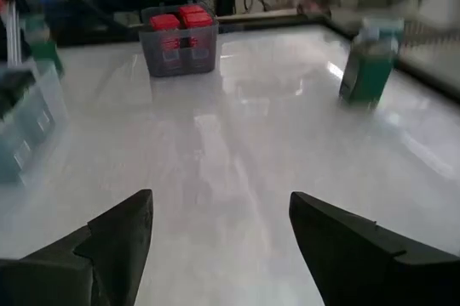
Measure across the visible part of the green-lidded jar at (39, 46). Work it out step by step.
Actual size: about 4.2 cm
Endpoints: (31, 50), (53, 41)
Size in the image = sqrt((53 - 31)^2 + (50 - 41)^2) = 24 px
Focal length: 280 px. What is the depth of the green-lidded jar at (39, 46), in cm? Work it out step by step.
Depth = focal length * actual size / size in the image = 280 * 4.2 / 24 = 49.0 cm
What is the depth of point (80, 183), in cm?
30.7
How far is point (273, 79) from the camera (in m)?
0.49
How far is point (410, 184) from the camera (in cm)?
27.7
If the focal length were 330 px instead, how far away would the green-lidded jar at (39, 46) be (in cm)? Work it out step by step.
Depth = focal length * actual size / size in the image = 330 * 4.2 / 24 = 57.8 cm
